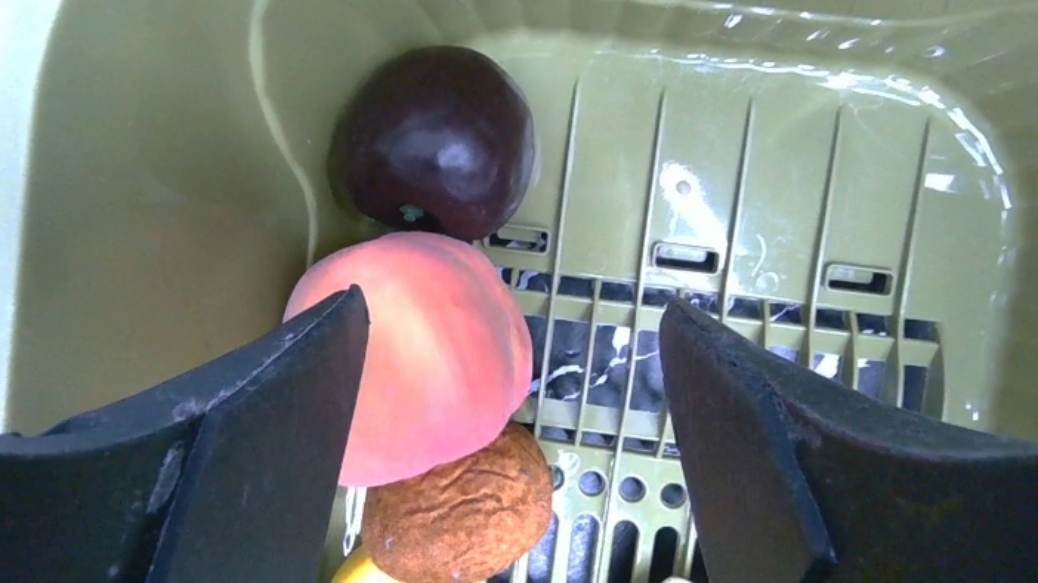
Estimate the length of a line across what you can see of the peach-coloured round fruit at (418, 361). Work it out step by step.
Real span ≈ 6.7 cm
Opposite edges: (379, 239), (451, 461)
Span in the image = sqrt((451 - 379)^2 + (461 - 239)^2) = 233 px
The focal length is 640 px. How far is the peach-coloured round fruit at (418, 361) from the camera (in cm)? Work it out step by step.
Distance from the camera = focal length * real span / span in the image = 640 * 6.7 / 233 = 18.4 cm
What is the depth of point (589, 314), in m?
0.245
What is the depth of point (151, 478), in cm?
6.6
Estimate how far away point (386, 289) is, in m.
0.175
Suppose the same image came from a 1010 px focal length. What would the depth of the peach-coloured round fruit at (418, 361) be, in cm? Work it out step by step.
Distance from the camera = focal length * real span / span in the image = 1010 * 6.7 / 233 = 29.0 cm
